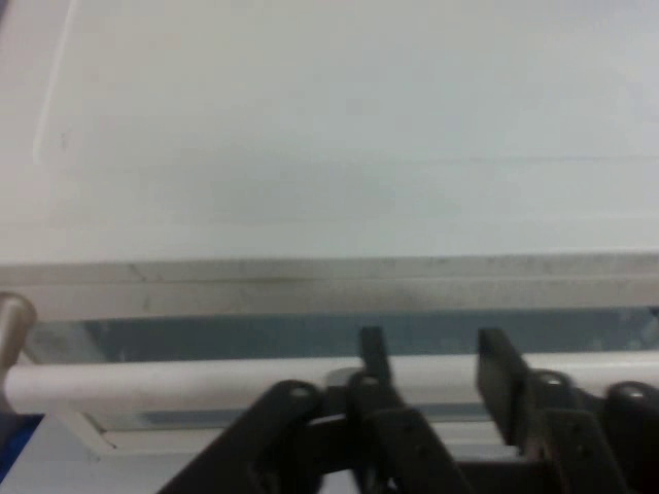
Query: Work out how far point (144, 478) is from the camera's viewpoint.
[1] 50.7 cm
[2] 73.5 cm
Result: 1
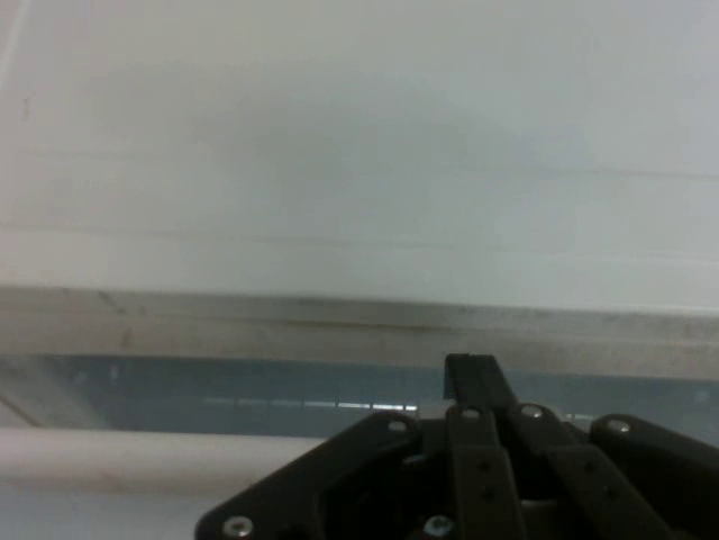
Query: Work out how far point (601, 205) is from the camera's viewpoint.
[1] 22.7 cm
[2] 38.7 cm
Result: 1
